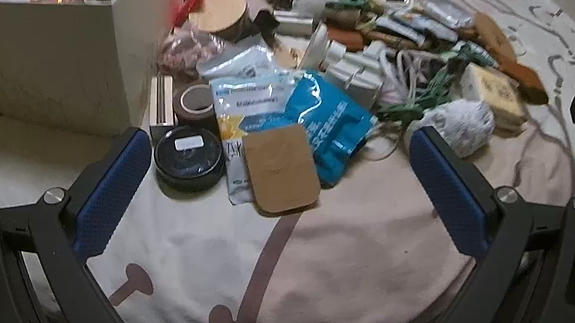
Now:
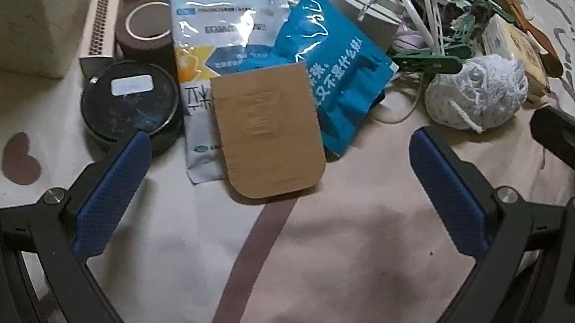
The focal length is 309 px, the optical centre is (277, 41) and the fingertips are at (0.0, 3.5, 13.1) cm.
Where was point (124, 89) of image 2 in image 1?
[184, 146]
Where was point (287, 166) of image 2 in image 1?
[293, 190]
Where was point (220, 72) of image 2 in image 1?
[248, 132]
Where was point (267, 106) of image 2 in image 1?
[279, 152]
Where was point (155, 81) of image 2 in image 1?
[204, 140]
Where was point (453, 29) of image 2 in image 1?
[429, 82]
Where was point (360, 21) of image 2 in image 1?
[346, 89]
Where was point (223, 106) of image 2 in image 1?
[250, 153]
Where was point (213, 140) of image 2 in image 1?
[245, 176]
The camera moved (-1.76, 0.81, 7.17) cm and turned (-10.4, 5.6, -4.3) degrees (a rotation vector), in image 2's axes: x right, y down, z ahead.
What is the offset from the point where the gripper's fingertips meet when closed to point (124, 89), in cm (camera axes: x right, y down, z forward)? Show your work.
In image 1: (184, 146)
Lens distortion: too large to triangulate
Estimated depth ≈ 12.9 cm
Right of the camera ≈ -7.0 cm
Down from the camera ≈ 2.2 cm
Offset = (right, down, depth) − fingertips = (-7.0, 2.2, 12.9) − (0.0, 3.5, 13.1) = (-7.0, -1.3, -0.2) cm
Between the fingers? no
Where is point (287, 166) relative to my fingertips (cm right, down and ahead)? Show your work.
In image 1: (293, 190)
Lens distortion: too large to triangulate
Estimated depth ≈ 12.2 cm
Right of the camera ≈ 0.4 cm
Down from the camera ≈ 5.3 cm
Offset = (right, down, depth) − fingertips = (0.4, 5.3, 12.2) − (0.0, 3.5, 13.1) = (0.4, 1.8, -0.9) cm
Between the fingers? maybe
